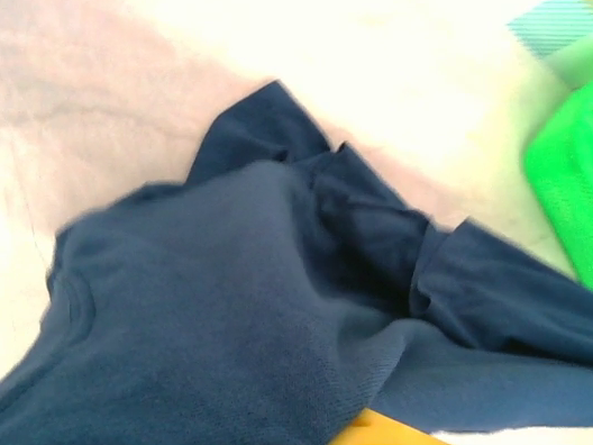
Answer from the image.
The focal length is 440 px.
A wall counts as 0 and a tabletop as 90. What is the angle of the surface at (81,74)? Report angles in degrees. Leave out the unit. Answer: 90
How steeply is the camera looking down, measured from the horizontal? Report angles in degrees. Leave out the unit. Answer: 60
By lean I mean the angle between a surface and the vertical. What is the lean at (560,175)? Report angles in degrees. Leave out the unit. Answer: 20
